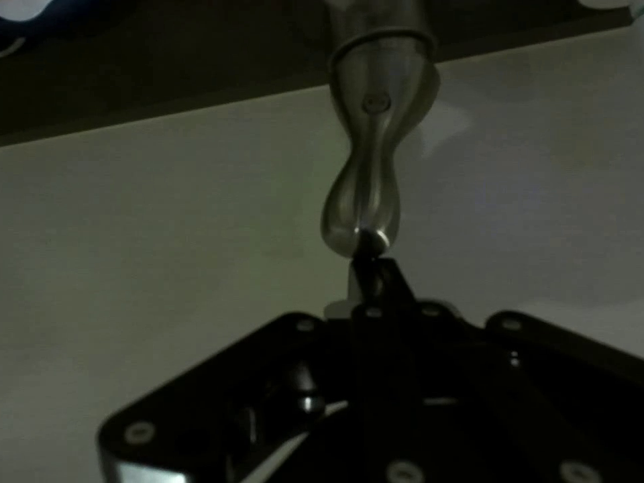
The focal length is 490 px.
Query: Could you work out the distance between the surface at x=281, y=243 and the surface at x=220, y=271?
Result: 4.8 cm
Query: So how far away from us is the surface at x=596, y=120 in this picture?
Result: 31.0 cm
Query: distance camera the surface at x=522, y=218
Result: 31.2 cm
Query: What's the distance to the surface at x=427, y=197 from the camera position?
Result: 32.3 cm
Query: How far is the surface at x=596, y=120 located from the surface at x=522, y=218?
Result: 7.2 cm
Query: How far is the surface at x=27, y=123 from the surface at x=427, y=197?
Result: 30.8 cm
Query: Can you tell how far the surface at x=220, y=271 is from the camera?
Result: 34.1 cm
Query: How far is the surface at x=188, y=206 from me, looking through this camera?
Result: 35.0 cm
